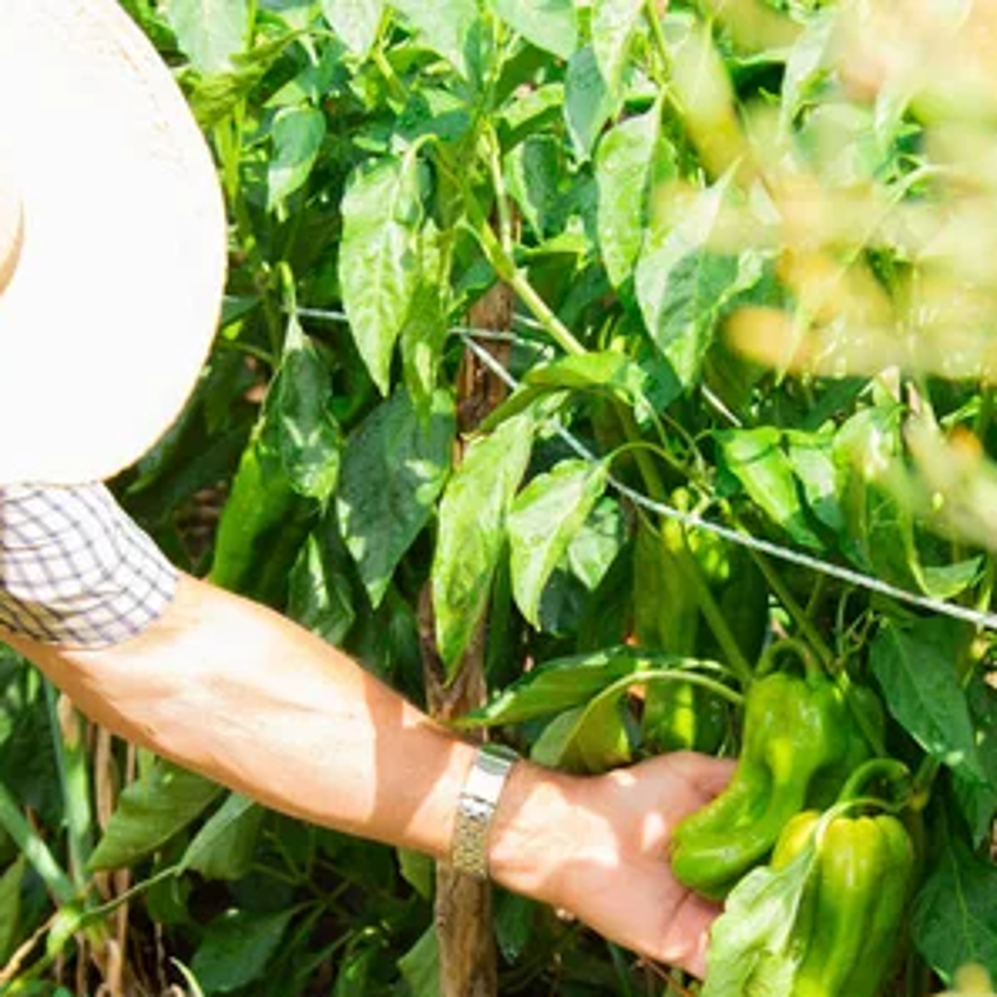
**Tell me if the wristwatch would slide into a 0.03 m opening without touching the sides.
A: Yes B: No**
A

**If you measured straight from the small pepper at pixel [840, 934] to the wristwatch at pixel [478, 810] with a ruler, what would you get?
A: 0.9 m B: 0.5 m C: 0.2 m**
C

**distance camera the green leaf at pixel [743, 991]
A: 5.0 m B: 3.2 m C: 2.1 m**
C

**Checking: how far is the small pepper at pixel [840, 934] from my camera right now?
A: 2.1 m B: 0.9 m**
A

